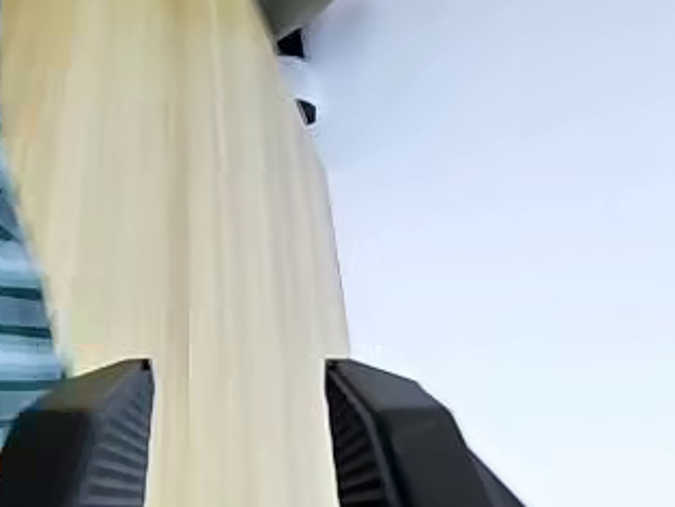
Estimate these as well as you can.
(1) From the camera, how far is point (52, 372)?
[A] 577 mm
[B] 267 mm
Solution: [B] 267 mm
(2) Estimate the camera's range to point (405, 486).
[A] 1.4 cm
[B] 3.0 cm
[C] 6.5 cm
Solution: [C] 6.5 cm
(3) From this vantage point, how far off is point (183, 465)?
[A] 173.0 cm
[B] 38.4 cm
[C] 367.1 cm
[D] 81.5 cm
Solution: [B] 38.4 cm
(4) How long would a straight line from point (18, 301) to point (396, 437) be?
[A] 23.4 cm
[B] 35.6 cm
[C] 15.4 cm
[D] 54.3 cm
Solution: [A] 23.4 cm
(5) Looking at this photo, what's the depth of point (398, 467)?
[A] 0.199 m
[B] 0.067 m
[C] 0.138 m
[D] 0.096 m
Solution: [B] 0.067 m
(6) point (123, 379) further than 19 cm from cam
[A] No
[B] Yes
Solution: [A] No
